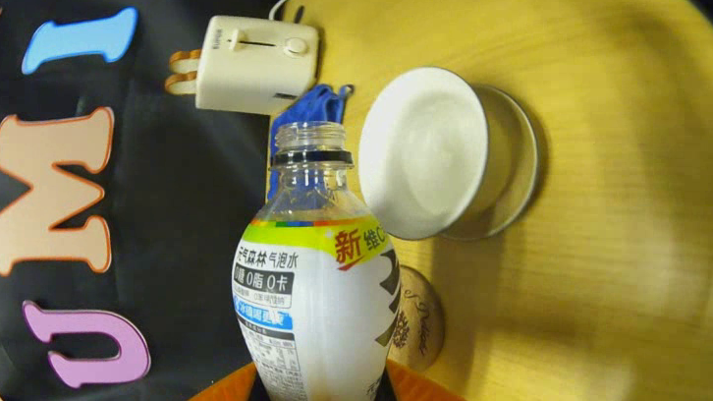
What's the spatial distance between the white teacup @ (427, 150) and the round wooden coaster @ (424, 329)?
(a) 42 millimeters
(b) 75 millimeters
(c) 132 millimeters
c
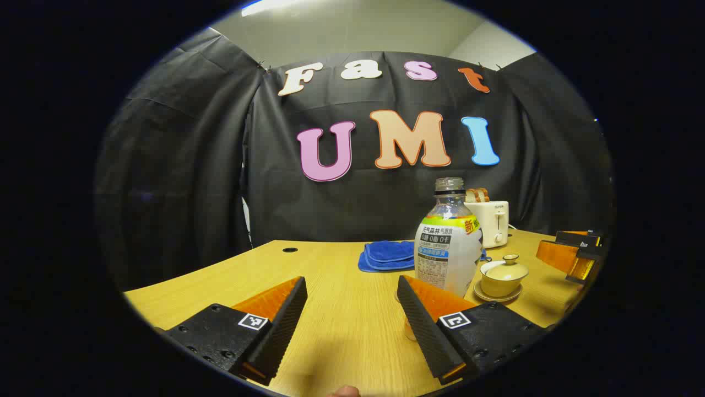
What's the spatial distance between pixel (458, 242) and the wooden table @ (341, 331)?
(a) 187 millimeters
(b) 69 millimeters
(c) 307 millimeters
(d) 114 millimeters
a
